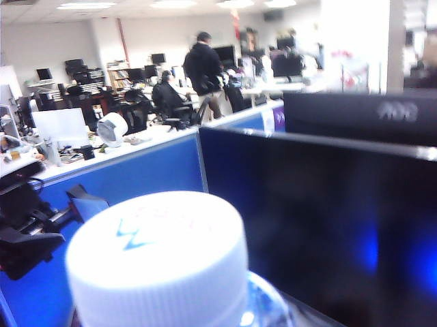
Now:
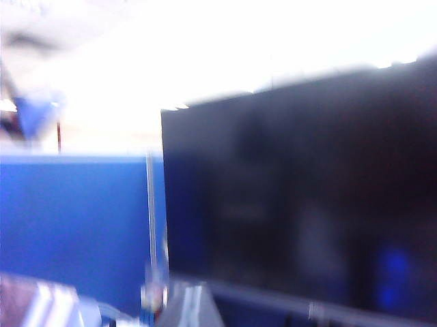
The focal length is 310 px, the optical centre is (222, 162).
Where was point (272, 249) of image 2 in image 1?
[299, 272]
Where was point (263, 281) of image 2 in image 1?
[291, 290]
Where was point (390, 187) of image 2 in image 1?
[401, 263]
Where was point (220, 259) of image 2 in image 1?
[257, 263]
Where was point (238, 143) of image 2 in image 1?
[269, 181]
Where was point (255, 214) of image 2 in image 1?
[284, 241]
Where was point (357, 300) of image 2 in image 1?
out of view
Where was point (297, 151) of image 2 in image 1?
[321, 207]
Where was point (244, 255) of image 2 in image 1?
[276, 268]
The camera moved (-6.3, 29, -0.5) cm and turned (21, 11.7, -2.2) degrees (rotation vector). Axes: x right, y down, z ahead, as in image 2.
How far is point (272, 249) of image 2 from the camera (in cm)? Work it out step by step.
Match in image 1: (299, 272)
Lens distortion: small
Without the rotation = (299, 272) rotated by (-21, -11.7, 2.2) degrees = (236, 423)
Disparity in y = 423 - 249 = 174 px
Pixels from centre = 423 - 162 = 261 px
Depth = (focal length · move down - pixels from centre · move ahead) / disparity = (310 · 29 - 261 · (-0.5)) / 174 = (8990 - (-130.5)) / 174 = 9120.5 / 174 = 52.4 cm
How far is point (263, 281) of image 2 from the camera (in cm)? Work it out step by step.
Match in image 1: (291, 290)
Lens distortion: small
Without the rotation = (291, 290) rotated by (-21, -11.7, 2.2) degrees = (227, 451)
Disparity in y = 451 - 281 = 170 px
Pixels from centre = 451 - 162 = 289 px
Depth = (focal length · move down - pixels from centre · move ahead) / disparity = (310 · 29 - 289 · (-0.5)) / 170 = (8990 - (-144.5)) / 170 = 9134.5 / 170 = 53.7 cm
